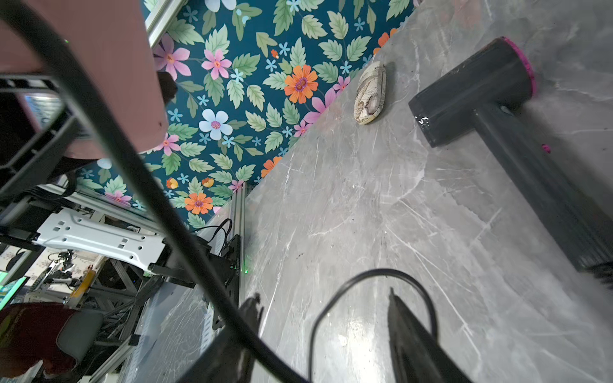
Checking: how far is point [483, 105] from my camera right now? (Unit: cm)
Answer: roughly 24.1 cm
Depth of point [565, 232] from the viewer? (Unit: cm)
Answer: roughly 16.3 cm
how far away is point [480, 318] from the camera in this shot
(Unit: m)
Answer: roughly 0.194 m
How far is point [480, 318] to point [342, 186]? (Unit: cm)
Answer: roughly 25.8 cm
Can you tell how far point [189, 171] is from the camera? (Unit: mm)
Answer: roughly 686 mm
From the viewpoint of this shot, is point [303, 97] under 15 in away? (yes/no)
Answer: no
